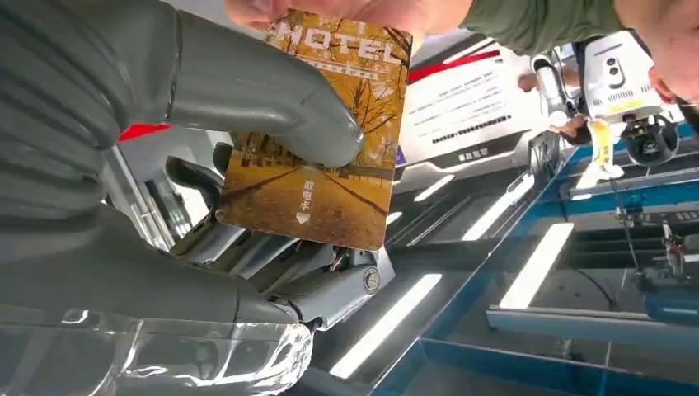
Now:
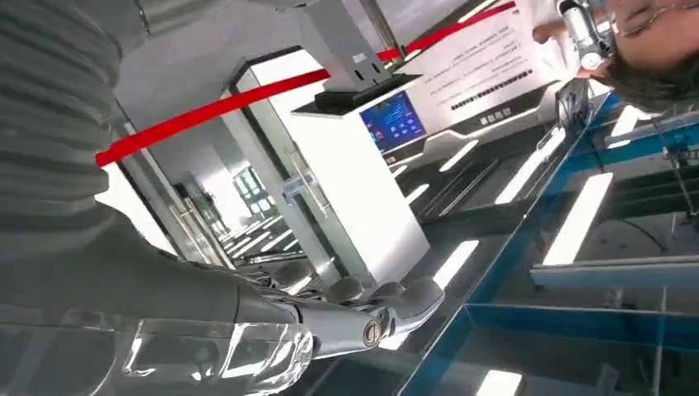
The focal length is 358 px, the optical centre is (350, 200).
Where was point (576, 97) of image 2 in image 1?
[548, 147]
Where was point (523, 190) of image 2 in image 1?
[490, 230]
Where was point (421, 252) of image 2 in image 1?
[386, 279]
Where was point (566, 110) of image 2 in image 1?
[538, 158]
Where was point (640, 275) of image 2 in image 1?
[587, 326]
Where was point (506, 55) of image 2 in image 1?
[488, 98]
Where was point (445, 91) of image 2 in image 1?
[428, 124]
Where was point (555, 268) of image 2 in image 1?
[511, 311]
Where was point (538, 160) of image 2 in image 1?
[507, 202]
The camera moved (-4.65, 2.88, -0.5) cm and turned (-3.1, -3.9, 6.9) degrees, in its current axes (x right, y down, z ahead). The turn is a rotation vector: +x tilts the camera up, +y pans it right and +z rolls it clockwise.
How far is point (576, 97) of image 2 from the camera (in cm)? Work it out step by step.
Match in image 1: (548, 147)
Lens distortion: small
Without the rotation = (548, 147) rotated by (3.1, 3.9, -6.9) degrees = (574, 98)
Disparity in x = 574 − 576 = -2 px, too small to triangulate
Estimated depth ≈ 492.1 cm
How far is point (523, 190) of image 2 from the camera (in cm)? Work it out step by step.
Match in image 1: (490, 230)
Lens distortion: small
Without the rotation = (490, 230) rotated by (3.1, 3.9, -6.9) degrees = (520, 192)
Disparity in x = 520 − 523 = -3 px, too small to triangulate
Estimated depth ≈ 449.5 cm
